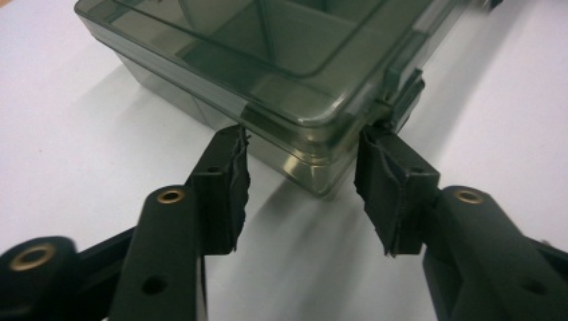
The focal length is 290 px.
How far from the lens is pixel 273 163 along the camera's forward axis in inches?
4.56

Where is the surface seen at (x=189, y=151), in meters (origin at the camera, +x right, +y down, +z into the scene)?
(-0.044, -0.004, 0.136)

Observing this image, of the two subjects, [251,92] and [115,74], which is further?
[115,74]

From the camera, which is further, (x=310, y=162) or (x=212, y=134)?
(x=212, y=134)

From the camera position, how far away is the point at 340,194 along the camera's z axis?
0.114 meters

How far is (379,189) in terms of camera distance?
8.0 centimetres

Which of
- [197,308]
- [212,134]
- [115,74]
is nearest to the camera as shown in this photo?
[197,308]

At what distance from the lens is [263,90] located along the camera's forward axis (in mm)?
83

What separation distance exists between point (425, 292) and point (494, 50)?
0.124m

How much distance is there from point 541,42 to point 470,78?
43 millimetres

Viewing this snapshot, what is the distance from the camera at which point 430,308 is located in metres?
0.091

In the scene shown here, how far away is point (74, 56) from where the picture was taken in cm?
18.9

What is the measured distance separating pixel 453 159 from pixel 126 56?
145mm

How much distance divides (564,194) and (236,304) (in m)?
0.122

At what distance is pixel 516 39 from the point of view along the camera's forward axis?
0.144 meters

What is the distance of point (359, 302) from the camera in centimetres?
9.4

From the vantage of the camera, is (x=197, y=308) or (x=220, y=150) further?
(x=220, y=150)

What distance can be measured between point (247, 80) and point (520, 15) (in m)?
0.160

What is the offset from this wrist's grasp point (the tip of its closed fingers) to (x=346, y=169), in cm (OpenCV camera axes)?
(1.4, 0.1, 0.1)

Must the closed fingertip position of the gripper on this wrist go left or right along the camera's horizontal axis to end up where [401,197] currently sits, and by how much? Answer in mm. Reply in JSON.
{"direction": "right", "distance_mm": 19}

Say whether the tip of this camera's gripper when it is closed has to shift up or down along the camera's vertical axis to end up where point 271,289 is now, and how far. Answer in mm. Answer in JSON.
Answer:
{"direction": "down", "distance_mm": 43}

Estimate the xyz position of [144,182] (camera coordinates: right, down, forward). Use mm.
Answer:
(-63, 10, 130)

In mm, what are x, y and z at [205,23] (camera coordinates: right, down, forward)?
(-29, -52, 109)

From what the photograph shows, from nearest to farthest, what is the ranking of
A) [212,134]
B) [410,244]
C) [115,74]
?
[410,244] → [212,134] → [115,74]

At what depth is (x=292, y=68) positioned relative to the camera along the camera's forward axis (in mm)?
86

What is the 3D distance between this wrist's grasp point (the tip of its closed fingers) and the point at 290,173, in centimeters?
0.8
